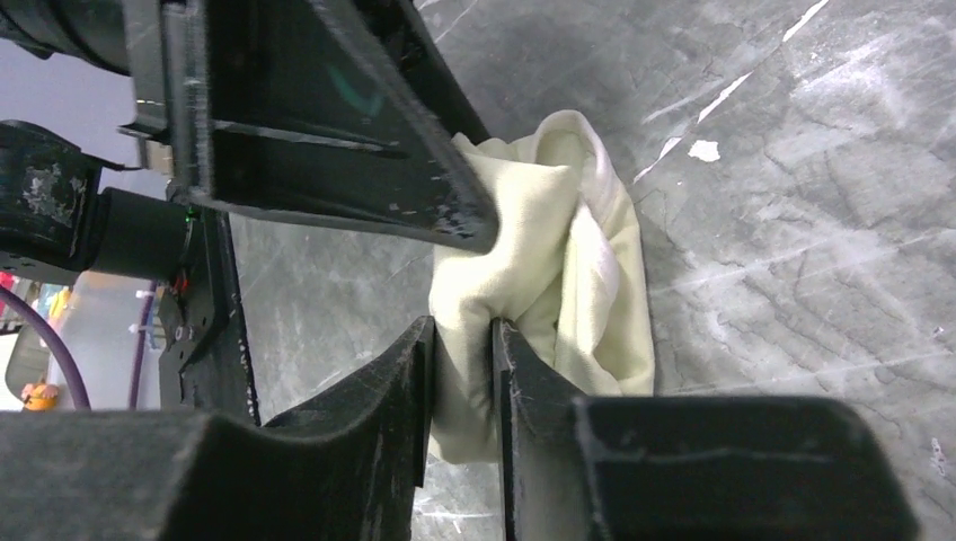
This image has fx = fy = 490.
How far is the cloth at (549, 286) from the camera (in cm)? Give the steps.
Actual span ≈ 6.0 cm
Endpoints: (432, 286), (645, 286)
Span in the image = 645 - 432 = 213 px
Distance from the camera = focal length * actual span / span in the image = 490 * 6.0 / 213 = 13.8 cm
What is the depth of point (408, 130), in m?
0.129
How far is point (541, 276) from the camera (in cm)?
13.9
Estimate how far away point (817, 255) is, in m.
0.114
